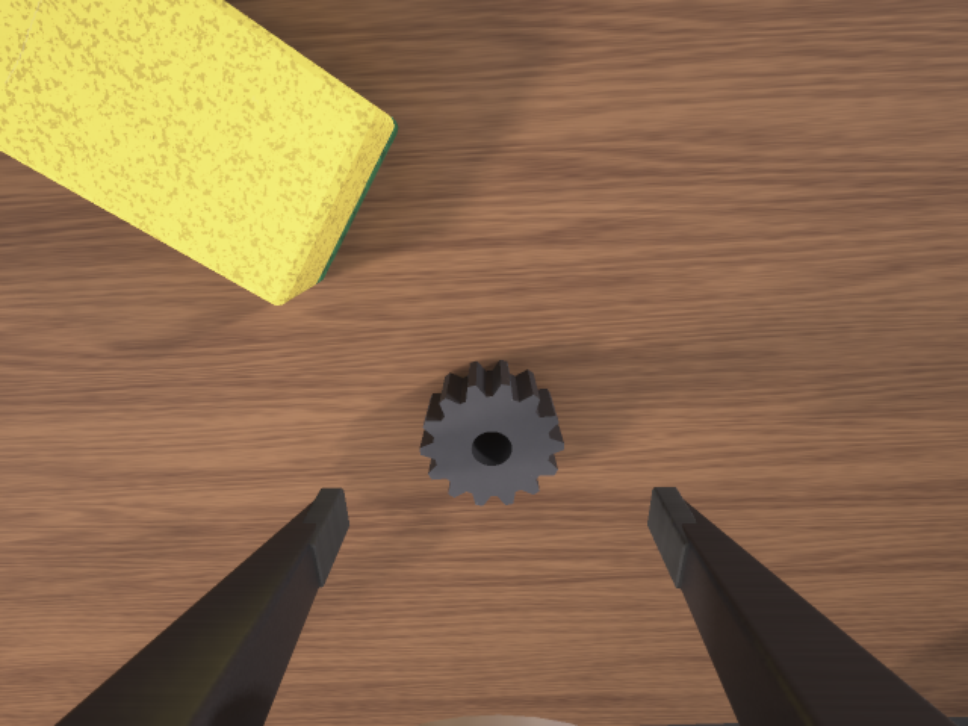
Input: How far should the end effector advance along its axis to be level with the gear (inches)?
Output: 1.1 inches
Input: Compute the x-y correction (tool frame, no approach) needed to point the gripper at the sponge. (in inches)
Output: 2.9 inches to the left and 4.2 inches up
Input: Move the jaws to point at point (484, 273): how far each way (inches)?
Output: 0.2 inches to the left and 2.6 inches up
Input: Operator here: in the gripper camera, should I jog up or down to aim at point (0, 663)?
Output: down
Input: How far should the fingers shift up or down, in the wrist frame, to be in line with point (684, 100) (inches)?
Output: 4.6 inches up
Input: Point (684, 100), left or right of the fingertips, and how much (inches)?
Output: 2.2 inches to the right
